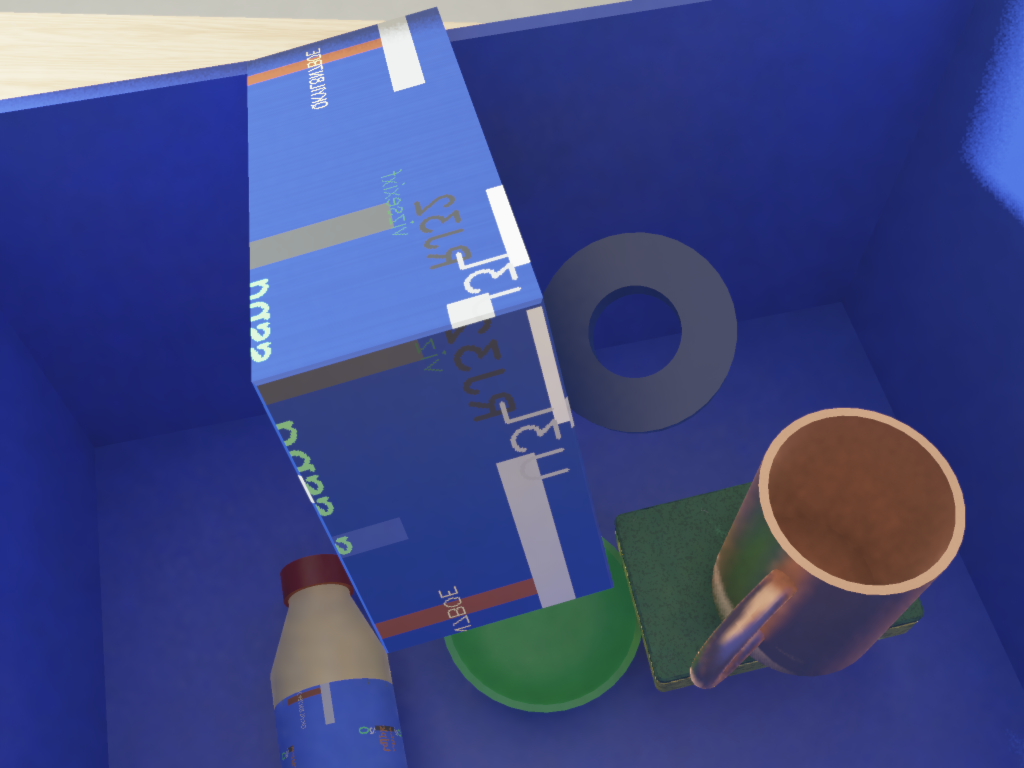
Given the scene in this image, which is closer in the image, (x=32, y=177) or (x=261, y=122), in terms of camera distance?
(x=261, y=122)

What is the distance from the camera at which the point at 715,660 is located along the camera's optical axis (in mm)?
354

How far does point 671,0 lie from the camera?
0.389 metres

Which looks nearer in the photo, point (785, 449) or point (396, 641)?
point (396, 641)

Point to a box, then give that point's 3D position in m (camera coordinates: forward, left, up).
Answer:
(409,338), at (0.243, 0.022, 0.010)

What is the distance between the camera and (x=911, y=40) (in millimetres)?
430

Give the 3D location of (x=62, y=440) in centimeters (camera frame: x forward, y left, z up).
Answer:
(49.1, 19.8, -2.5)

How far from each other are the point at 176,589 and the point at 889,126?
1.226 ft

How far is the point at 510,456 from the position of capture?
27.1cm

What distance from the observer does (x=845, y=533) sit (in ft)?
1.435

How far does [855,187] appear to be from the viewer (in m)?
0.504

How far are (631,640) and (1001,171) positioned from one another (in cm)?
23.7

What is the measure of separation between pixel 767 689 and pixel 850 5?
28.2cm

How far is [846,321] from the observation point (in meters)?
0.582

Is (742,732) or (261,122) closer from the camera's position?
(261,122)

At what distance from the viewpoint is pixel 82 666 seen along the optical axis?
17.96 inches

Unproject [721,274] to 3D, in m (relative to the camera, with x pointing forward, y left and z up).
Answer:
(0.540, -0.102, 0.053)

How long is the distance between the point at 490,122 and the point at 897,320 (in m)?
0.234
